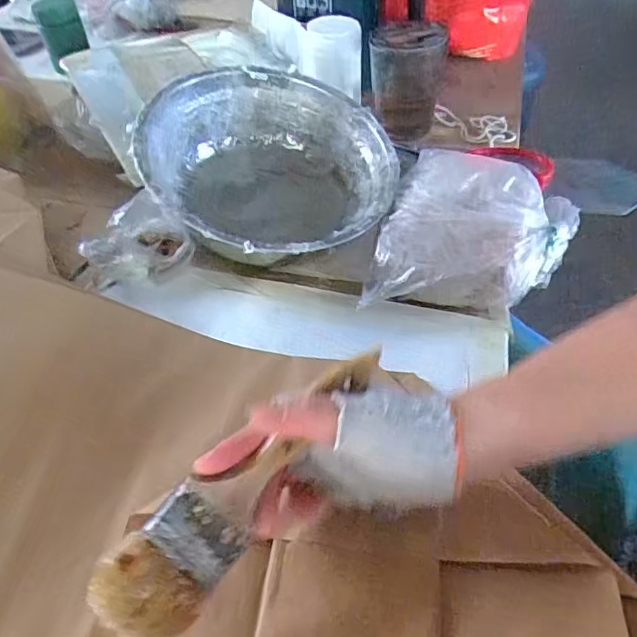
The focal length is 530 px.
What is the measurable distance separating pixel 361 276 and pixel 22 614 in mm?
350

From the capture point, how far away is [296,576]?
303 mm

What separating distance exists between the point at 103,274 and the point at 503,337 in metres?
0.36

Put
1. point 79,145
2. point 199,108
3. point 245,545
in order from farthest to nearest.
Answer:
point 79,145, point 199,108, point 245,545

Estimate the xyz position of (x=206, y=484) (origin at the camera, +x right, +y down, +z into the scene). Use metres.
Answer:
(-0.056, 0.082, 0.263)

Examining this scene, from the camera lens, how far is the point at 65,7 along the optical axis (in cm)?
77.6

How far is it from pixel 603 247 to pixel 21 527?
0.57 meters

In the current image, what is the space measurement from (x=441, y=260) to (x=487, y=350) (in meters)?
0.08

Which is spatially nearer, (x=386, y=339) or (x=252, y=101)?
(x=386, y=339)

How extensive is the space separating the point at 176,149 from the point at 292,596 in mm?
400

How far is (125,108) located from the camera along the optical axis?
587 mm

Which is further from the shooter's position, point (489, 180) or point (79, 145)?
point (79, 145)

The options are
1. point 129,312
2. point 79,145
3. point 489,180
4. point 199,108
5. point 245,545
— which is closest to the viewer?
point 245,545

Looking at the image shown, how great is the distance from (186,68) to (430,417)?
528 mm

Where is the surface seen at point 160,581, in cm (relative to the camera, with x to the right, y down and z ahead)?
(-7.5, 12.6, 25.2)

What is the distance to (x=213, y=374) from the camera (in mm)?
406

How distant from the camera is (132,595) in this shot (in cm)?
24.9

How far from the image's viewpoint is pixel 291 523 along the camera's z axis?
0.32 metres

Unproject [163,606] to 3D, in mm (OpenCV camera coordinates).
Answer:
(-74, 137, 253)

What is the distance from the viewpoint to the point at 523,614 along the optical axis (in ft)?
0.94

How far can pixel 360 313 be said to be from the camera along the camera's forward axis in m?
0.46

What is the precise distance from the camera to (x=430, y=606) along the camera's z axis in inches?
11.51
